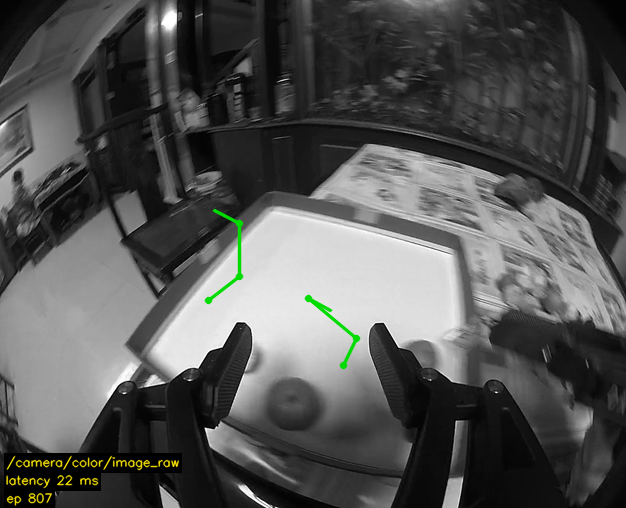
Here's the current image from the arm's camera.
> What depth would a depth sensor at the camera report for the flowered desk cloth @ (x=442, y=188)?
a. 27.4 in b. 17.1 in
b. 17.1 in
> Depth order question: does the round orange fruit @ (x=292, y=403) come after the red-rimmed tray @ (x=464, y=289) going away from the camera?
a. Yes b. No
b. No
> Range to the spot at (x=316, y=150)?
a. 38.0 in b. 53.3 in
b. 53.3 in
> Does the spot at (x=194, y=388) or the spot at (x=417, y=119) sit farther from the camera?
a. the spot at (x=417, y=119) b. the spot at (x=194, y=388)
a. the spot at (x=417, y=119)
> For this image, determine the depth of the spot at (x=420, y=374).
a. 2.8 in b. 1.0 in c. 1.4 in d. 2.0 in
a. 2.8 in
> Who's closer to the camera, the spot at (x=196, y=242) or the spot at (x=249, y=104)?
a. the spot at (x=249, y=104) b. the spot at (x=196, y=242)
b. the spot at (x=196, y=242)
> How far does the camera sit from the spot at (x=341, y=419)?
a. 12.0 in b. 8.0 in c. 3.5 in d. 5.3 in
d. 5.3 in
